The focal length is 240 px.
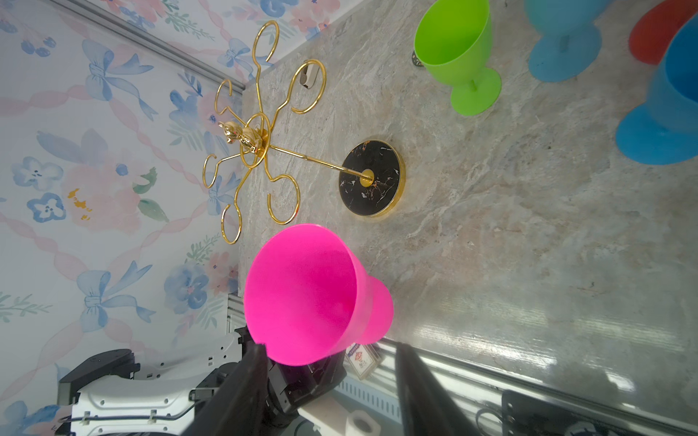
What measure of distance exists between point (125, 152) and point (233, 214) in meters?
0.34

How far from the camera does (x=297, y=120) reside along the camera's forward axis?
70.5 centimetres

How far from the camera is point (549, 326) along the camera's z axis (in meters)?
0.34

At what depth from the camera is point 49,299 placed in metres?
0.55

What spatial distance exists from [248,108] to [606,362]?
1015 millimetres

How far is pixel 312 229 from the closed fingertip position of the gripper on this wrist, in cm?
9.3

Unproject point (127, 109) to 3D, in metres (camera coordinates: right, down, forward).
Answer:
(-0.571, -0.281, 0.678)

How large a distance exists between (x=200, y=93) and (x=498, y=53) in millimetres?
858

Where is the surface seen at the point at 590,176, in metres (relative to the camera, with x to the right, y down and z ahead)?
(0.345, -0.052, 0.327)

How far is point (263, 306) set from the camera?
183 millimetres

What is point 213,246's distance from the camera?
2.779 feet

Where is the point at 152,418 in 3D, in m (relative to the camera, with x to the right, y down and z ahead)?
(-0.241, 0.250, 0.325)

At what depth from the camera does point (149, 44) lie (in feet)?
2.31

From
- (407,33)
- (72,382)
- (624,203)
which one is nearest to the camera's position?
(624,203)

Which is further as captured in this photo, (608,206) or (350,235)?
(350,235)

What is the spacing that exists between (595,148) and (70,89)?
1.04 metres

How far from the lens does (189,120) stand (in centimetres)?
80.5

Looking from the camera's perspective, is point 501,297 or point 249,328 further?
point 501,297

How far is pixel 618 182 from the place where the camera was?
31.1cm

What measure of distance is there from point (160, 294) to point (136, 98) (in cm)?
53.2

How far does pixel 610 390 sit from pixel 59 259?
1016mm

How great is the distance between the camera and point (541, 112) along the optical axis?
36.4 centimetres

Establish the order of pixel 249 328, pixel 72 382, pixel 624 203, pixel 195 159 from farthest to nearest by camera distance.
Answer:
pixel 195 159 → pixel 72 382 → pixel 624 203 → pixel 249 328

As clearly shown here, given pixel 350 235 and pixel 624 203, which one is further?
pixel 350 235

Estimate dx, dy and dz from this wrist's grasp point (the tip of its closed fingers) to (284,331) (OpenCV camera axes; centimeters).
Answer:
(-3.8, 3.0, 9.0)

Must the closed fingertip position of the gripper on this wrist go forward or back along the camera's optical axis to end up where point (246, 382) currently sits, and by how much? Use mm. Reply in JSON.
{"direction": "back", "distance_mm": 21}

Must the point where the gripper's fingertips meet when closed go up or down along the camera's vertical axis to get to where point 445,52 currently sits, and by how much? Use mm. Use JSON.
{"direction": "up", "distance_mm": 270}
